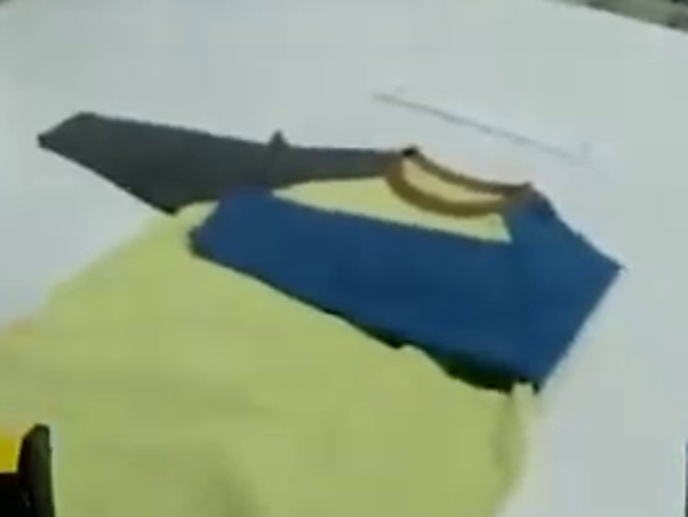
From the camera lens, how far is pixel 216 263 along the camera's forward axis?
1.388ft

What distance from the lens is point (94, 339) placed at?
36.5 cm

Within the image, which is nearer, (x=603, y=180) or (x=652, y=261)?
(x=652, y=261)

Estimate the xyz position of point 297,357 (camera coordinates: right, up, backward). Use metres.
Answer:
(-0.030, -0.064, -0.349)

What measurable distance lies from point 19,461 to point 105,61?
91.1 centimetres

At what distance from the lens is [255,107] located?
2.113 feet

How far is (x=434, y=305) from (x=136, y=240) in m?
0.26

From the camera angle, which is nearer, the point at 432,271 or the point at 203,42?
the point at 432,271

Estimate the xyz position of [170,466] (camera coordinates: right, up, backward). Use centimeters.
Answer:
(-9.9, -12.0, -28.9)

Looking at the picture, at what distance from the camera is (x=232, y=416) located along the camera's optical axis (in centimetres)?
31.5

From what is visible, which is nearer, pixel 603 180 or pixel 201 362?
pixel 201 362

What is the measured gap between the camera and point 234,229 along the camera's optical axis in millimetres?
453

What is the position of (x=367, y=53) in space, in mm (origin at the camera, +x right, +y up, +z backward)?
(33, 299, -765)

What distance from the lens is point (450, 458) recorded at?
0.28 m

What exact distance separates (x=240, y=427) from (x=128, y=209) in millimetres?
273

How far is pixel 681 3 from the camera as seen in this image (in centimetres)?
344.4

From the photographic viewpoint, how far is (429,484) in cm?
27.3

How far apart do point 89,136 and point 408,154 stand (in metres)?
0.39

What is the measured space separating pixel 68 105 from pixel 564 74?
70.5 centimetres

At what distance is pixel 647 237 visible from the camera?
41.3 cm

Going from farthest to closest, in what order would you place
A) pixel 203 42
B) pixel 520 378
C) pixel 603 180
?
pixel 203 42
pixel 603 180
pixel 520 378

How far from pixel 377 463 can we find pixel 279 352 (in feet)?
0.34

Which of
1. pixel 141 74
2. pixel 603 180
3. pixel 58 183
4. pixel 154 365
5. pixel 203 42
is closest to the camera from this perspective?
pixel 154 365
